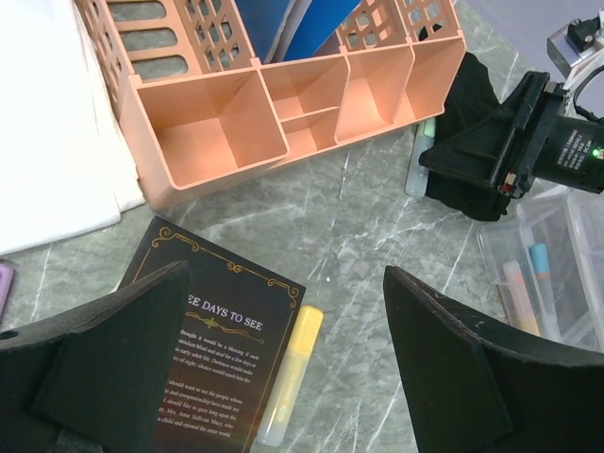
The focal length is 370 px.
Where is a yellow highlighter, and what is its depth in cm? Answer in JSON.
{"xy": [277, 412], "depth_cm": 30.7}
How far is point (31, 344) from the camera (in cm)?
6.6
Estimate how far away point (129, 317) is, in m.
0.10
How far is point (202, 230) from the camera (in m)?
0.31
